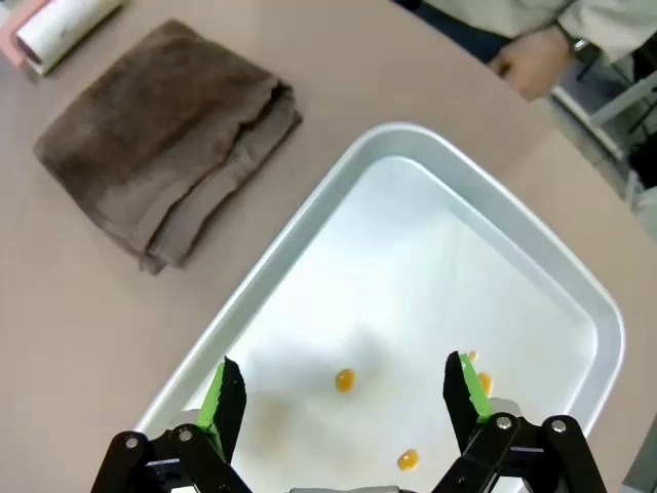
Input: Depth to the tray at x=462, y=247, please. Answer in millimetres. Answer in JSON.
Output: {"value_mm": 269}
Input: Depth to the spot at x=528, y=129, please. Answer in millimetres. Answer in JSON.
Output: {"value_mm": 300}
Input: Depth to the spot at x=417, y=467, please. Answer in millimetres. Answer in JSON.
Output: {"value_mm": 237}
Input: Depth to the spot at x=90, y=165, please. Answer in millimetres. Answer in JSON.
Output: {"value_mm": 235}
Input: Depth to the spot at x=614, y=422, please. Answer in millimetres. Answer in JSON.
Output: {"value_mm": 263}
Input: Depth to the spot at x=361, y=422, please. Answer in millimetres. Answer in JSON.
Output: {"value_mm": 238}
